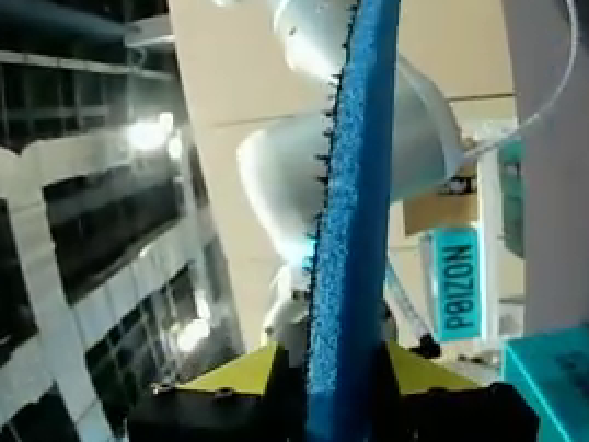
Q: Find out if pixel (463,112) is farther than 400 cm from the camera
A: no
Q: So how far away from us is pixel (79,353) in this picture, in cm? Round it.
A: It's 523 cm away.
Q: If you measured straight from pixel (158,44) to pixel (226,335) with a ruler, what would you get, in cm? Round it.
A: 495 cm or so.
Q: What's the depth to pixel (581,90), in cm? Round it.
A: I'd say 54 cm.
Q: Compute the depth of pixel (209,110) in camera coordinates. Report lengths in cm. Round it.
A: Somewhere near 216 cm.
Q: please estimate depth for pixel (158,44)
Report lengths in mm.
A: Close to 6592 mm.
